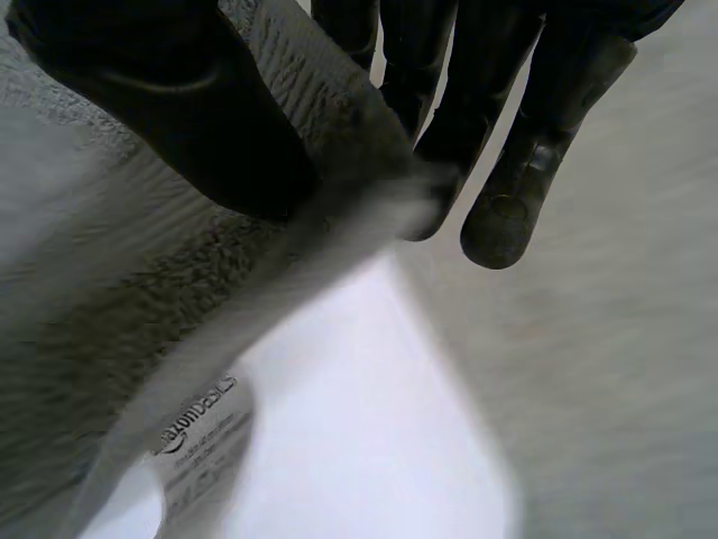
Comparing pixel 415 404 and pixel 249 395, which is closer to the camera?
pixel 249 395

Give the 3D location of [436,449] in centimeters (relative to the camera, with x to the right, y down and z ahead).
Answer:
(10.2, 22.8, 54.6)

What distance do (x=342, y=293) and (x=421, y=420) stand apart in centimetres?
18.6

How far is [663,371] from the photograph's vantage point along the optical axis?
51.6 centimetres

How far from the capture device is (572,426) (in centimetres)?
57.7

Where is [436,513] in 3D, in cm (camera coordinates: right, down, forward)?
(9.1, 27.7, 49.0)

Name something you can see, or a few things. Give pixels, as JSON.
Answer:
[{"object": "white care label", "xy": [202, 438]}]

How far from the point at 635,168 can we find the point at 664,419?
0.300 m

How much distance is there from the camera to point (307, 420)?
0.406 meters

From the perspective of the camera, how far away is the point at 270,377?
0.408 m

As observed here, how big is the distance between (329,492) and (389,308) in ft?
0.937

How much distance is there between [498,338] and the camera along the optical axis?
1.977 feet

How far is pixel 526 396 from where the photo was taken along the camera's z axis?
0.599 m

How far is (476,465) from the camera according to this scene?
60.8 centimetres

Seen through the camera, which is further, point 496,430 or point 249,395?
point 496,430

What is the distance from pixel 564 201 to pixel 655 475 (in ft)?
1.172

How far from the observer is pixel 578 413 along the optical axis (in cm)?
57.0
